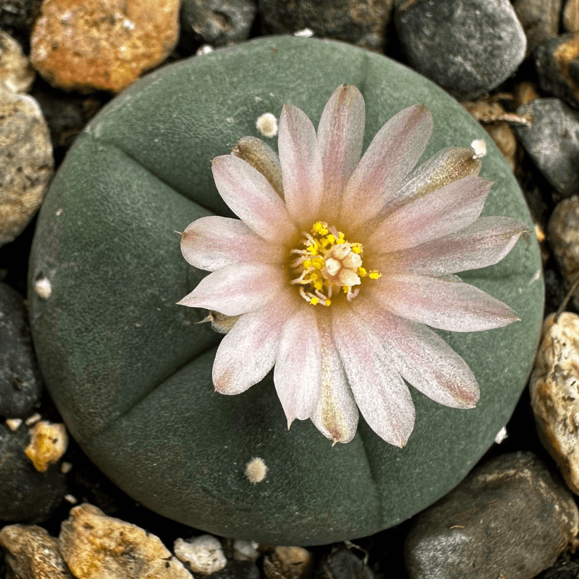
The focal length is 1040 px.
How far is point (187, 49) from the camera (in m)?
0.15
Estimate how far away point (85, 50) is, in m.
0.14
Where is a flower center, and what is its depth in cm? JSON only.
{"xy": [327, 265], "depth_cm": 9.9}
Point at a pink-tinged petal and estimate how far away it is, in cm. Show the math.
Location: (457, 249)
Endpoints: (371, 266), (527, 230)
Span in the image = sqrt((527 - 371)^2 + (266 - 230)^2) = 160 px
Physical span: about 1.5 cm
Distance = focal length * physical span / span in the image = 1040 * 1.5 / 160 = 9.8 cm
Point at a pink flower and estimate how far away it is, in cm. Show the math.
Location: (349, 267)
Endpoints: (338, 87), (353, 435)
Span in the image = sqrt((353 - 338)^2 + (435 - 87)^2) = 348 px
Physical span: about 3.3 cm
Distance = focal length * physical span / span in the image = 1040 * 3.3 / 348 = 9.9 cm
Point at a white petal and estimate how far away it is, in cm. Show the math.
Location: (373, 380)
Endpoints: (339, 310), (405, 443)
Span in the image = sqrt((405 - 339)^2 + (443 - 310)^2) = 148 px
Physical span: about 1.4 cm
Distance = focal length * physical span / span in the image = 1040 * 1.4 / 148 = 9.8 cm
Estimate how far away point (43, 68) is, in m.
0.14
